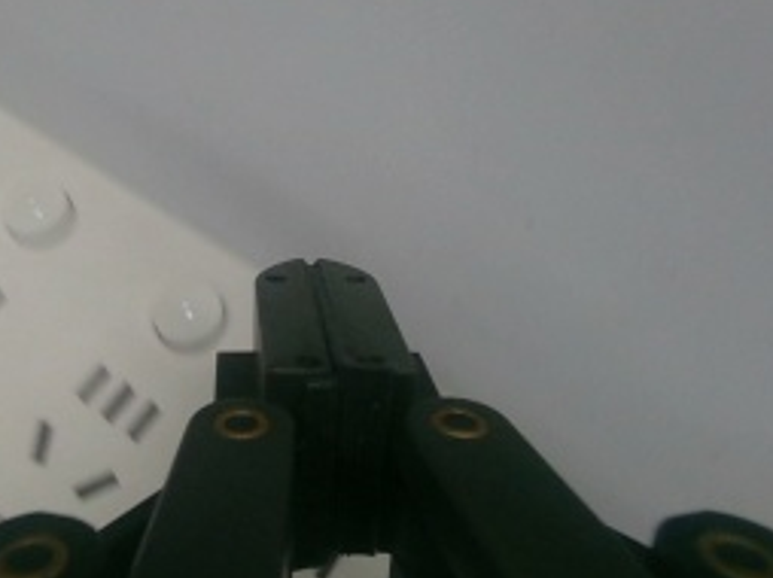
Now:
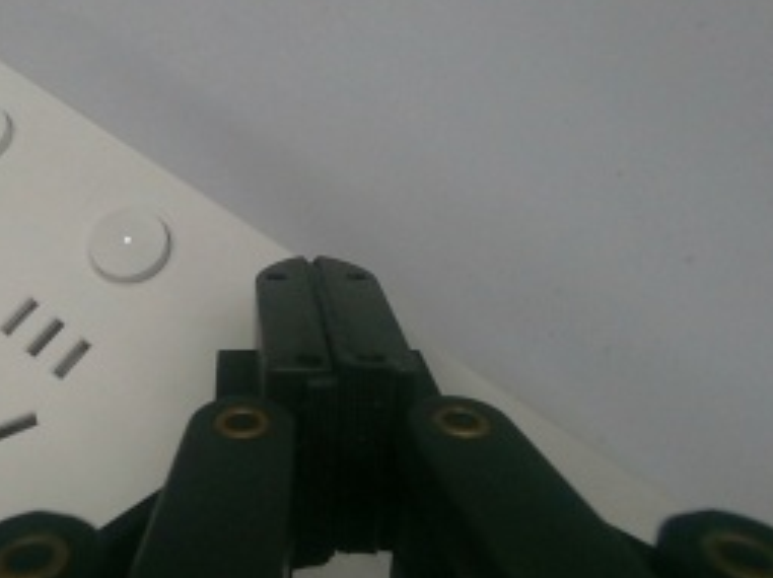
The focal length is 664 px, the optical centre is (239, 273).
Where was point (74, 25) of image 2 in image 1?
[5, 28]
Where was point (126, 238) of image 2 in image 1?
[35, 209]
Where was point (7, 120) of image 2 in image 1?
out of view
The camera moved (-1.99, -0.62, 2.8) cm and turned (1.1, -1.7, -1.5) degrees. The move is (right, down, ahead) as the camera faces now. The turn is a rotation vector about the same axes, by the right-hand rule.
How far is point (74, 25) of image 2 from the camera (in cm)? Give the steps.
In image 1: (5, 28)
Lens distortion: small
With the camera's turn undone = (5, 28) rotated by (-1.1, 1.7, 1.5) degrees = (35, 39)
Disparity in x = 35 - 74 = -39 px
Pixels from centre = 35 - 239 = -204 px
Depth = (focal length * move right - pixels from centre * move ahead) / disparity = (664 * (-1.99) - (-204) * 2.8) / (-39) = (-1321.36 - (-571.2)) / (-39) = -750.16 / (-39) = 19.2 cm
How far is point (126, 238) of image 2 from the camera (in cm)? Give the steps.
In image 1: (35, 209)
Lens distortion: small
With the camera's turn undone = (35, 209) rotated by (-1.1, 1.7, 1.5) degrees = (58, 217)
Disparity in x = 58 - 126 = -68 px
Pixels from centre = 58 - 239 = -181 px
Depth = (focal length * move right - pixels from centre * move ahead) / disparity = (664 * (-1.99) - (-181) * 2.8) / (-68) = (-1321.36 - (-506.8)) / (-68) = -814.56 / (-68) = 12.0 cm
